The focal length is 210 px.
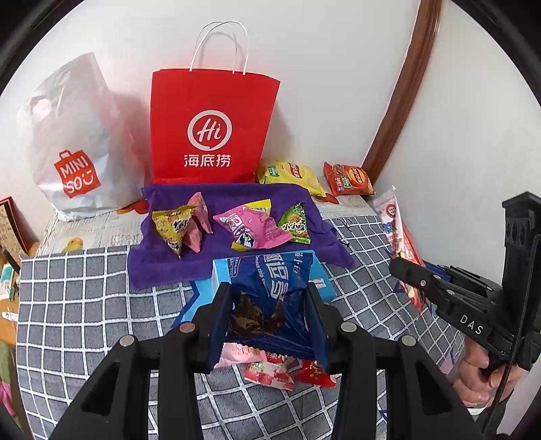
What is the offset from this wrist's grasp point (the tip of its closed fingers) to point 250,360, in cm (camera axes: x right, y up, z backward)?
(-1.9, -11.3, -8.4)

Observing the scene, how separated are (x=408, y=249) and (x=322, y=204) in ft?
1.256

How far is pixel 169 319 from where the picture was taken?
0.243 meters

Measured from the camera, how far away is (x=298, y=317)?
0.338ft

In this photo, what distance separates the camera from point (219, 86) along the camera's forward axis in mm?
284

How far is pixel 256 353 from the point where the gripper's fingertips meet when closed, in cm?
13.5

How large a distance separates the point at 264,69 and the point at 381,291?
541mm

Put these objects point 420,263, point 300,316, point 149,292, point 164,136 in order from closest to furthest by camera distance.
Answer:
point 300,316 < point 420,263 < point 149,292 < point 164,136

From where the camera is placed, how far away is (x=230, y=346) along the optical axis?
21.9 centimetres

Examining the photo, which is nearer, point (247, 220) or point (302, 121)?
point (247, 220)

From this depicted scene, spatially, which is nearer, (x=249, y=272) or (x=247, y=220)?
(x=249, y=272)

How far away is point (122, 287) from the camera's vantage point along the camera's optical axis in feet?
0.802

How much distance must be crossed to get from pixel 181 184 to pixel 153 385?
36.7 cm

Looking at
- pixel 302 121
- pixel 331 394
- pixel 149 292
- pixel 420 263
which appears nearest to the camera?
pixel 420 263

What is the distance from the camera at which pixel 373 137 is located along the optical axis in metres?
0.612

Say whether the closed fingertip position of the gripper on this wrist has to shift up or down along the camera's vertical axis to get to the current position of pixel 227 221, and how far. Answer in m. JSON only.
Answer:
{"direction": "up", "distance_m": 0.057}

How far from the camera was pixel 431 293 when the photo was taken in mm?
118

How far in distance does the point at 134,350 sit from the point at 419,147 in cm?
76.2

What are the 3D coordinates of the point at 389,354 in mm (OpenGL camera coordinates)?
(46, -45, -59)

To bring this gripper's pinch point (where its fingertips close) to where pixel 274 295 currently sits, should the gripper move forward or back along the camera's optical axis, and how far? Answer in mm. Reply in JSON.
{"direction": "back", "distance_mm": 27}

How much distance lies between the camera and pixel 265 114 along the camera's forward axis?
0.348 m

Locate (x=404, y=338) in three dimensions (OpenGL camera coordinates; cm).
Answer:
(5.3, -4.0, -6.0)

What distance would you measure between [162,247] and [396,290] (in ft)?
1.476

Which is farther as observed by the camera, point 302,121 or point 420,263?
point 302,121

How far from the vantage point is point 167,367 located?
50mm

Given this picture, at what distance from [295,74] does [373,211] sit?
17.98 inches

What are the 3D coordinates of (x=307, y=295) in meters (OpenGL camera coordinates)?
(0.020, -0.030, -0.100)
